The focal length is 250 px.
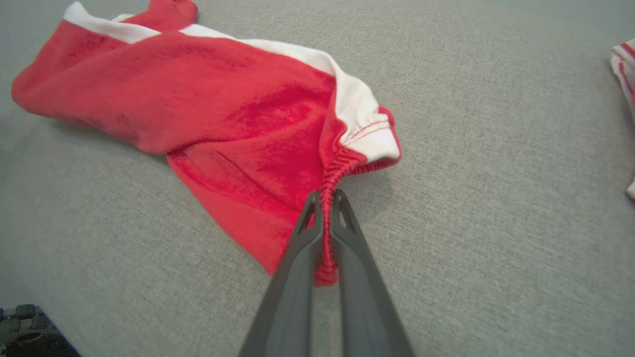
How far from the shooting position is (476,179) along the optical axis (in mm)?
141

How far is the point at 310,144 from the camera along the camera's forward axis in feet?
0.415

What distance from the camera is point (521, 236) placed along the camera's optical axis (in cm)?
12.4

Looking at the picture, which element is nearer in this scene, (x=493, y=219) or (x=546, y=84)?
(x=493, y=219)

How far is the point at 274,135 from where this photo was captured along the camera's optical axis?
5.03 inches

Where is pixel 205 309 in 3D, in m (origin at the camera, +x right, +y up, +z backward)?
(-0.059, -0.069, -0.127)

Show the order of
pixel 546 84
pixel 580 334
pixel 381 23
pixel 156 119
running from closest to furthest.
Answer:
pixel 580 334, pixel 156 119, pixel 546 84, pixel 381 23

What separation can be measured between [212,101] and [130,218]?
94mm

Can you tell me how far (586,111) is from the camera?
0.537 feet

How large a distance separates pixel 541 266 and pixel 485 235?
28mm

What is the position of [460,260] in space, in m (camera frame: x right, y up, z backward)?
(0.072, -0.041, -0.122)

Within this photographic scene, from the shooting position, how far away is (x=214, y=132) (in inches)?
5.32

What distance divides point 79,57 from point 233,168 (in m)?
0.159

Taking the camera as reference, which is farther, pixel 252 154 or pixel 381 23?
pixel 381 23

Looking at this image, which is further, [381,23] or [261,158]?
[381,23]

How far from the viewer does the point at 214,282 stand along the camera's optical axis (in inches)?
5.20

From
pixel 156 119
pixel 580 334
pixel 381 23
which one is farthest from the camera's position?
pixel 381 23

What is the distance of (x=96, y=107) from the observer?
0.510ft

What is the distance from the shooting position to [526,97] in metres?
0.172

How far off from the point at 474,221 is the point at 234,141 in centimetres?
13.7

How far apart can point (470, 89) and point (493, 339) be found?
0.161 metres

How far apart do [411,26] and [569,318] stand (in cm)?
24.7

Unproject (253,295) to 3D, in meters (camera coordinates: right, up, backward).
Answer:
(-0.033, -0.061, -0.127)
